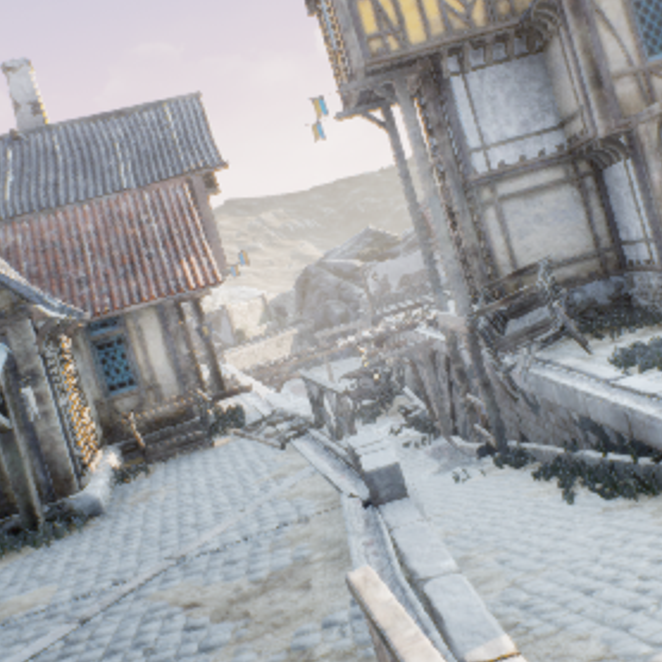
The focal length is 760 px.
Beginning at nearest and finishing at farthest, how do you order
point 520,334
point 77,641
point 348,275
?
point 77,641 → point 520,334 → point 348,275

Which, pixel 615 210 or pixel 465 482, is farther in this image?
pixel 615 210

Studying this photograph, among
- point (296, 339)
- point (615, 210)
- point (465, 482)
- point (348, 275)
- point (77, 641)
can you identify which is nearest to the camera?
point (77, 641)

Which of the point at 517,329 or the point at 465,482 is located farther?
the point at 465,482

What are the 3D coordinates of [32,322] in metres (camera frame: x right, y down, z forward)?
(-5.04, -0.18, 12.93)

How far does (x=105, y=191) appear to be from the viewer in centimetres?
2250

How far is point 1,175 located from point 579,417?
743 inches

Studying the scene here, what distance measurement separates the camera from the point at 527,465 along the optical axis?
1548 centimetres

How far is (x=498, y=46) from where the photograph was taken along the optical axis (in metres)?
17.0

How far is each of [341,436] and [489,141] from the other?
8.63 meters

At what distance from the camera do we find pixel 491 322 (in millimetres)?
15744

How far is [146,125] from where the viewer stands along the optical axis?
80.7 feet

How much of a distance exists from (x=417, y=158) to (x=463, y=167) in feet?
3.46

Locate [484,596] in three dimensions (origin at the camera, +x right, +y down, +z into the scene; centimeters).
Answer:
(150, 256, 753)

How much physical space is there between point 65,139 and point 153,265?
8635mm

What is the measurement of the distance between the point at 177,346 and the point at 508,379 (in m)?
7.90

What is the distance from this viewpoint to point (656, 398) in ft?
31.7

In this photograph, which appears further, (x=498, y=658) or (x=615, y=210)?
(x=615, y=210)

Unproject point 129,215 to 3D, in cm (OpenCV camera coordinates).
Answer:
(-513, -299, 1936)

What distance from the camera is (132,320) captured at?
58.9 ft

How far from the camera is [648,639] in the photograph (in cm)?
528

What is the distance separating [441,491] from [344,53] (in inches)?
393

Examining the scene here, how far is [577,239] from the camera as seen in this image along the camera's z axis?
17.3 metres
